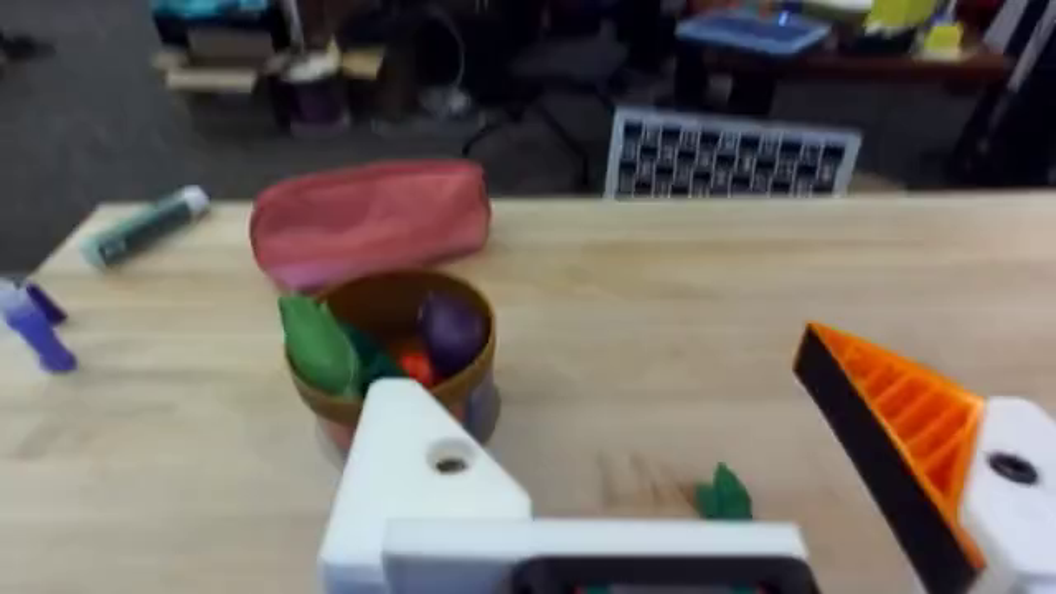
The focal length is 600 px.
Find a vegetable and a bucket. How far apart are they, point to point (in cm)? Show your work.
Vegetable: at (452, 330), depth ≈ 41.3 cm
Bucket: at (375, 302), depth ≈ 47.3 cm
Difference across the image ≈ 7.1 cm
Depth difference = 47.3 - 41.3 = 6.0 cm
Total distance = √(difference across the image² + depth difference²) = √(7.1² + 6.0²) = 9.3 cm
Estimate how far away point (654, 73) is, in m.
3.393
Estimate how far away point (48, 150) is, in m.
2.962
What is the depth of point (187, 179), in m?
2.704
